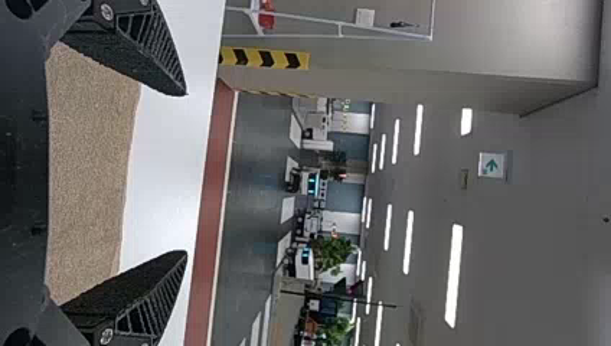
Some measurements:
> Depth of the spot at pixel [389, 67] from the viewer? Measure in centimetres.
213.5 cm
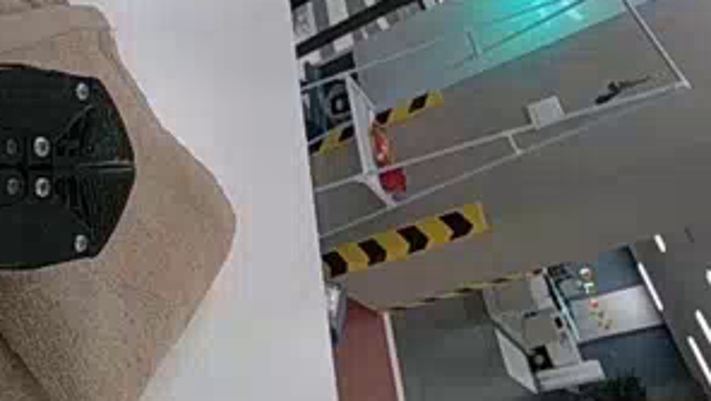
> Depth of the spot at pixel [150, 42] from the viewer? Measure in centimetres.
38.9 cm
